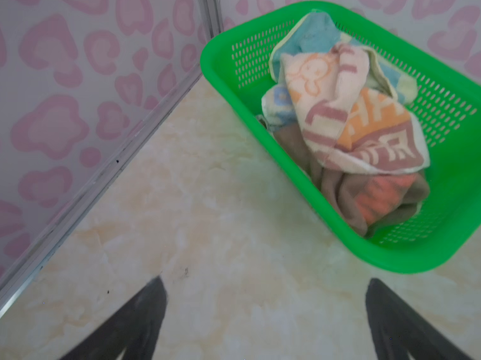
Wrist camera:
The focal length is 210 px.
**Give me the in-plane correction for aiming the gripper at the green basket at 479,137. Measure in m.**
0.270 to the right; 0.002 up

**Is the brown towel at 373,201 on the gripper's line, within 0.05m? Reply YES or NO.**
NO

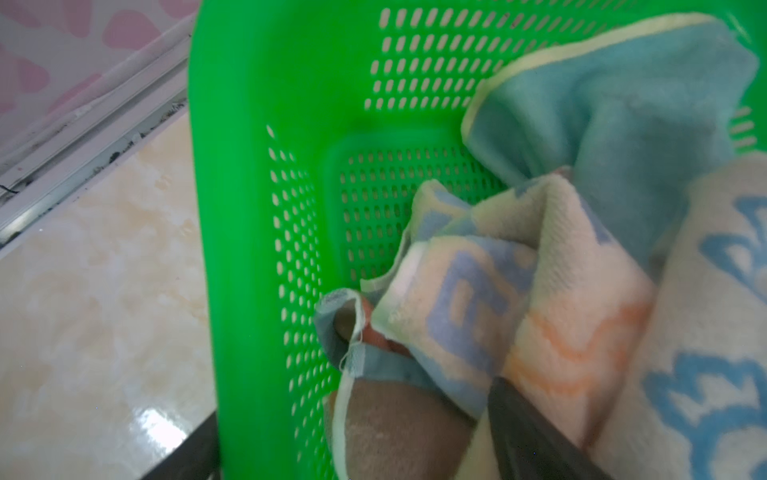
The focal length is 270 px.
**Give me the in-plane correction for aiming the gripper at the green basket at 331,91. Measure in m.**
0.018 to the left; 0.089 up

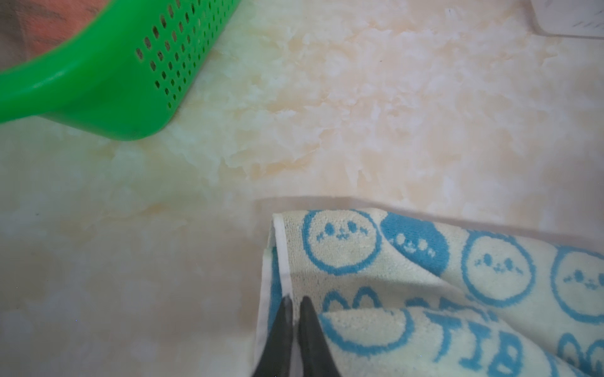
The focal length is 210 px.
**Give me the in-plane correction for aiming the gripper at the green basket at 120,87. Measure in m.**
0.086 to the left; 0.082 up

